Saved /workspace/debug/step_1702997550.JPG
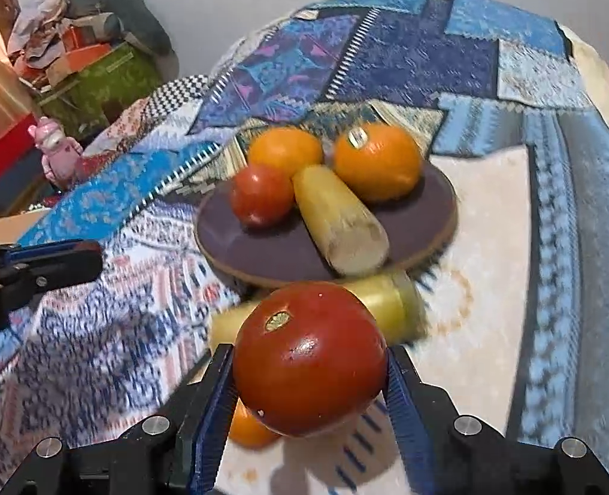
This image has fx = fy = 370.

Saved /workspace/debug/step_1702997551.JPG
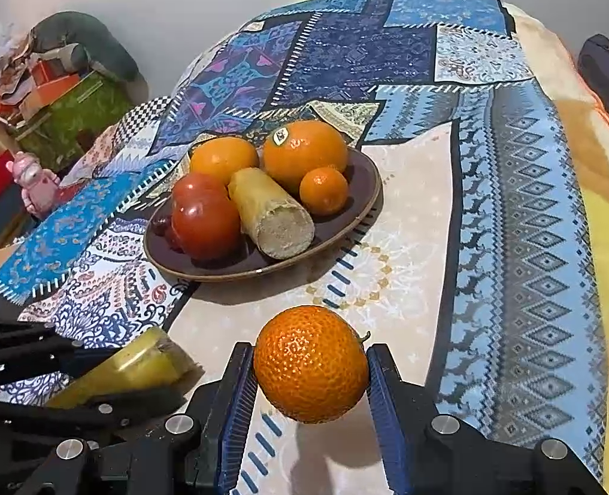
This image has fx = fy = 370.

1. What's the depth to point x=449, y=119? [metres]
0.290 m.
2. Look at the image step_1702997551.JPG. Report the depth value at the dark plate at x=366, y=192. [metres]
0.262 m.
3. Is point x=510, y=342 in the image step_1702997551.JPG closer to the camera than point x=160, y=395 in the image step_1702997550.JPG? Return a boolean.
True
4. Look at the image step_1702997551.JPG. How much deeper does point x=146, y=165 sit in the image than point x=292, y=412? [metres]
0.398 m.
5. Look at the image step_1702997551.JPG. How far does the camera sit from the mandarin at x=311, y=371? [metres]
0.100 m.
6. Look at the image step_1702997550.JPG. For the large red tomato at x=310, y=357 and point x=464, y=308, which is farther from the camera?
Point x=464, y=308.
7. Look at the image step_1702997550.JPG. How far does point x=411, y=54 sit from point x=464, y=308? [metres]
0.396 m.
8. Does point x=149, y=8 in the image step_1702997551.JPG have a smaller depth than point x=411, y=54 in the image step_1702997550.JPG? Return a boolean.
False
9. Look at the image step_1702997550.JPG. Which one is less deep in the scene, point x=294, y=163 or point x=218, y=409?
Point x=218, y=409.
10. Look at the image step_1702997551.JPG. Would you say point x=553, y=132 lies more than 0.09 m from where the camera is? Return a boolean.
True
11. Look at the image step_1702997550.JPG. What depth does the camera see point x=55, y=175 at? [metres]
0.872 m.
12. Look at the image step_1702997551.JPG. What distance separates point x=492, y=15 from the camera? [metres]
0.432 m.
